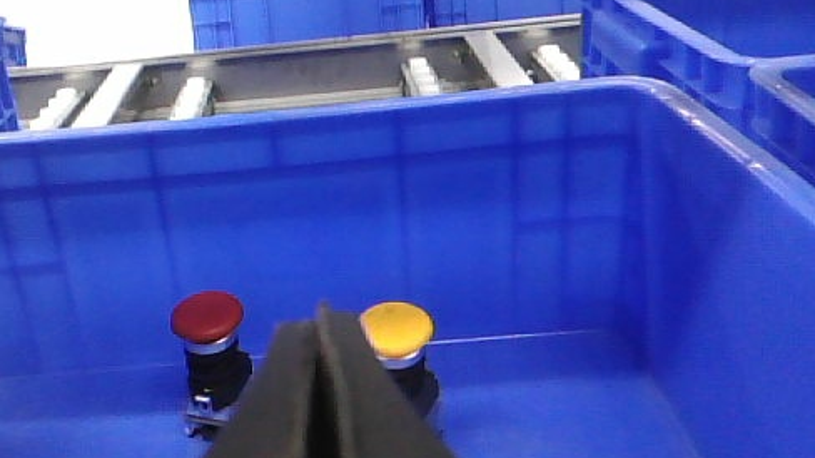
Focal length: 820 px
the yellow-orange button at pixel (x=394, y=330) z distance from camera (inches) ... 16.0
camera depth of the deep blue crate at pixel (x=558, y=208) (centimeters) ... 47.7
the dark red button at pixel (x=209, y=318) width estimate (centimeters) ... 3.8
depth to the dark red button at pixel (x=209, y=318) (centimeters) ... 43.4
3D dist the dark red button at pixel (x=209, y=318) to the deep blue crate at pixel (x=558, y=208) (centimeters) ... 20.9
